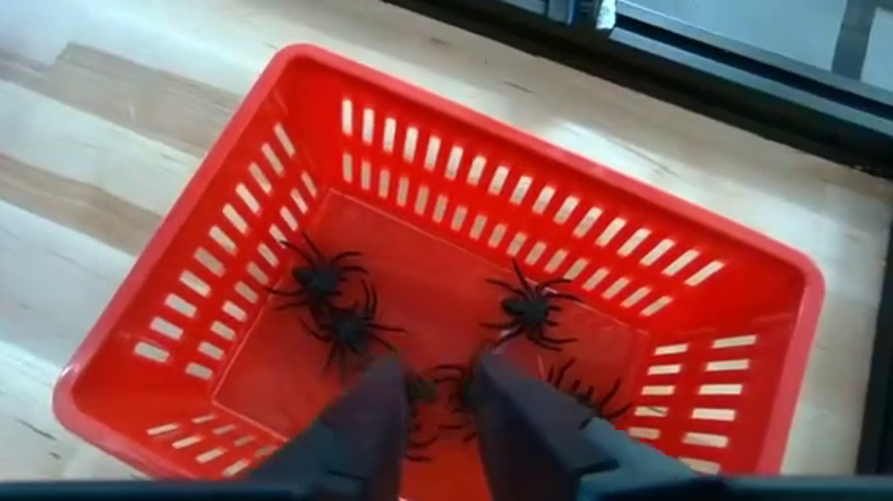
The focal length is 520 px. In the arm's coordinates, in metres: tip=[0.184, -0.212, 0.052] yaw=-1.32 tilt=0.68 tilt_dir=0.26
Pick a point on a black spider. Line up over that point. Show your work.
Black spider: pixel (530, 305)
Going straight down, the gripper lands at: (430, 402)
Offset right in the image ≈ 0.034 m
Offset up in the image ≈ 0.033 m
Image right, in the arm's axes = (cos(yaw), sin(yaw)) = (cos(-1.32), sin(-1.32)) = (0.248, -0.969)
Image up, in the arm's axes = (-sin(yaw), cos(yaw)) = (0.969, 0.248)
Move = offset right · image right + offset up · image up = 0.034 · (0.248, -0.969) + 0.033 · (0.969, 0.248) = (0.040, -0.025) m
Goal = tip + move = (0.184, -0.212) + (0.040, -0.025) = (0.224, -0.237) m
Length of the move = √(0.040² + (-0.025)²) = 0.047 m
Lined up before the move (within 0.02 m)? 0.047 ≥ 0.02, so no
